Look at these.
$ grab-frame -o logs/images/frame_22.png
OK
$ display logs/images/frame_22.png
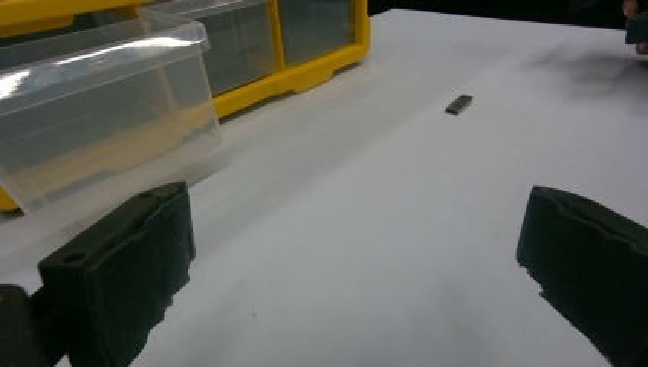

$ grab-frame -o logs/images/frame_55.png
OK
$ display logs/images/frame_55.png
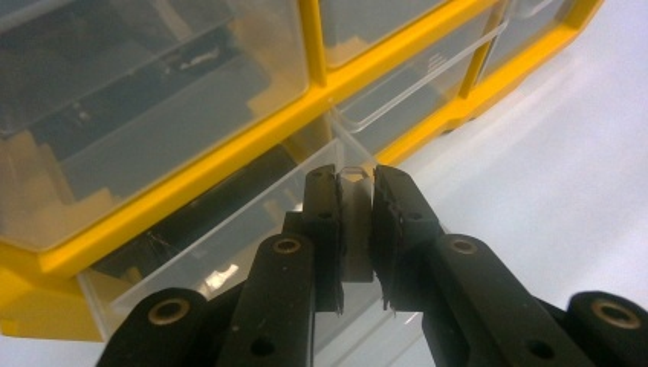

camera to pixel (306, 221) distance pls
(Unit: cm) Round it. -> 8
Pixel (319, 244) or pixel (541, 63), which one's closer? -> pixel (319, 244)
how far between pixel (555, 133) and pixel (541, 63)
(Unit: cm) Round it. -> 6
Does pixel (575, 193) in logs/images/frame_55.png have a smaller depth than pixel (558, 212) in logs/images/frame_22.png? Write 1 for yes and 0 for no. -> 0
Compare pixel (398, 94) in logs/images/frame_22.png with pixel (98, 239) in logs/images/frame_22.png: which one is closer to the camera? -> pixel (98, 239) in logs/images/frame_22.png
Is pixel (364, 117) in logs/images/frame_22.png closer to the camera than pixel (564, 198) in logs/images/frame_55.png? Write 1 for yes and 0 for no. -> 0
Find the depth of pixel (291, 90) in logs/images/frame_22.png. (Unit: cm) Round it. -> 37
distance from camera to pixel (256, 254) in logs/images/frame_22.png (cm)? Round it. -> 19
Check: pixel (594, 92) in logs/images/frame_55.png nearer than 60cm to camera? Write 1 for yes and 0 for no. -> 1
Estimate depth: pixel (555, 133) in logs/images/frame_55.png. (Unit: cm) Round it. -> 25
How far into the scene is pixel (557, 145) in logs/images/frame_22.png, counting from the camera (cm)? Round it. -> 25
